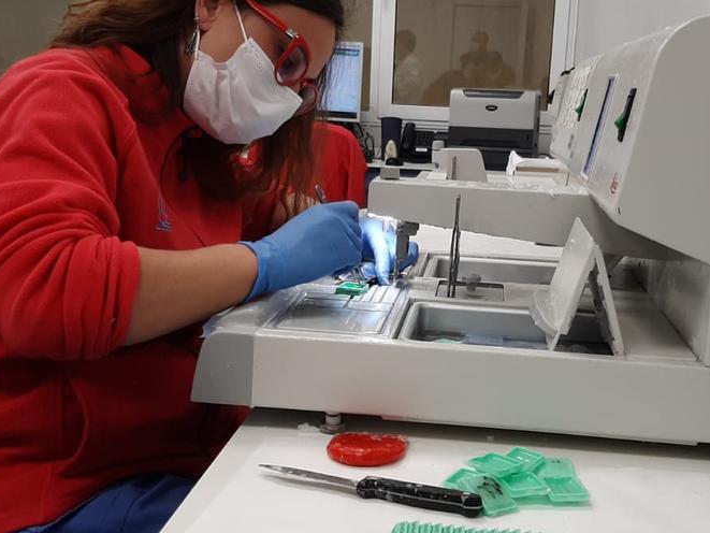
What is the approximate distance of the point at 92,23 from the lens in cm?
114

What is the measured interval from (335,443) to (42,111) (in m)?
0.47

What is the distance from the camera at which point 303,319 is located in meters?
1.01

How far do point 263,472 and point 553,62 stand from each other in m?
3.98

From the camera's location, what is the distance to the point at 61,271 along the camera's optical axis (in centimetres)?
85

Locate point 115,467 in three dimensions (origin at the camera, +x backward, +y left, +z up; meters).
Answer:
(-1.01, 0.28, -0.24)

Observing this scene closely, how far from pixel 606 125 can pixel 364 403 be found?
0.46 metres

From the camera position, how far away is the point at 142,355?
1.05 m

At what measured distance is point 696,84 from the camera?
841 millimetres

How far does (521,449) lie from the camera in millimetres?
898

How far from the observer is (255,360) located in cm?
93

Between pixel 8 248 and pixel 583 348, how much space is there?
0.64 metres

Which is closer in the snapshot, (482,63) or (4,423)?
(4,423)

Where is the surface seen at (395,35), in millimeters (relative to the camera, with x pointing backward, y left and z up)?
(-4550, -223, 1238)

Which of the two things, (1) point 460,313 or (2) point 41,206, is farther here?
(1) point 460,313

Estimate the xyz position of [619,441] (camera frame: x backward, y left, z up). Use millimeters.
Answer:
(-942, -301, -199)

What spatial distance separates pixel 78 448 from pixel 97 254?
0.82ft

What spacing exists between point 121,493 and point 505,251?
0.95 metres

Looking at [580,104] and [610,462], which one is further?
[580,104]

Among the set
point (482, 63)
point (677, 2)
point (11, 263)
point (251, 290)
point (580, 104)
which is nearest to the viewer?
point (11, 263)

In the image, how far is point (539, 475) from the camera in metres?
0.83

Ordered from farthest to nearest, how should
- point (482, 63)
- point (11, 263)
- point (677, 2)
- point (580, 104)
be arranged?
point (482, 63), point (677, 2), point (580, 104), point (11, 263)

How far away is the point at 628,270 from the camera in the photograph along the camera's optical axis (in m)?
1.37
